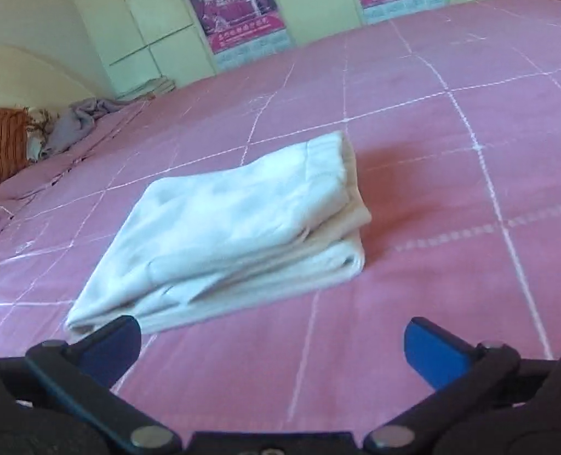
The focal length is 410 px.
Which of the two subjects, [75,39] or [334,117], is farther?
[75,39]

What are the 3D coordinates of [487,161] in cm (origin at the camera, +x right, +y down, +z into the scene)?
(20.1, -6.4, 36.0)

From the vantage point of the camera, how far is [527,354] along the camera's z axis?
0.632ft

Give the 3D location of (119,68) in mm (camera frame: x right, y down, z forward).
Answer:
(-841, -835, 1930)

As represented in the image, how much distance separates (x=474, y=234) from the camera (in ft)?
0.950

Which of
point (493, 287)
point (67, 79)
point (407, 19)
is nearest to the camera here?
point (493, 287)

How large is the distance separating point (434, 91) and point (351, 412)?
47.2 cm

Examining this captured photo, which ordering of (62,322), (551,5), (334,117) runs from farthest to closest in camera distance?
(551,5)
(334,117)
(62,322)

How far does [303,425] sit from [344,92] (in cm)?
56.8

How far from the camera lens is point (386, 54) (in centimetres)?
76.5

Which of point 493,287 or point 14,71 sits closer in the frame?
point 493,287

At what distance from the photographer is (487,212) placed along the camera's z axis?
303mm

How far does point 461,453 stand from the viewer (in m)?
0.051

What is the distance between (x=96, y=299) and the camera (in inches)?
14.12

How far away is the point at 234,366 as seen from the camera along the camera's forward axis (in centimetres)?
27.4

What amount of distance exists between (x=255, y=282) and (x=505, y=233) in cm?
19.8

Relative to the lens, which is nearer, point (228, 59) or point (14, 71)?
point (14, 71)

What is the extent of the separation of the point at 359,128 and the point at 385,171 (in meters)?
0.132

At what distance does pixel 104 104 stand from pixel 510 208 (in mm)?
1477

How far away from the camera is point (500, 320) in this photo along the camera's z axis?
0.722 feet

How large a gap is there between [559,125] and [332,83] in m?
0.448

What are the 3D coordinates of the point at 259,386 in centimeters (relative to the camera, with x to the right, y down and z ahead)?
(-1.3, 10.3, 25.2)

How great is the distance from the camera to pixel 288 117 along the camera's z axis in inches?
25.62
